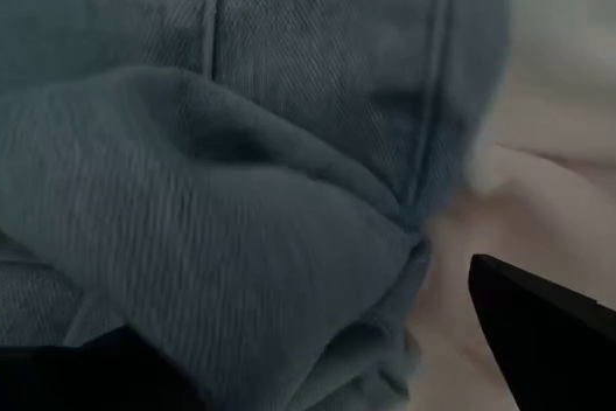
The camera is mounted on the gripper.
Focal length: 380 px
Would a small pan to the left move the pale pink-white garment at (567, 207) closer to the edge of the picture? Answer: Yes.
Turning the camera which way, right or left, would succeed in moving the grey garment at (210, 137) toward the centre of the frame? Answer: Left.
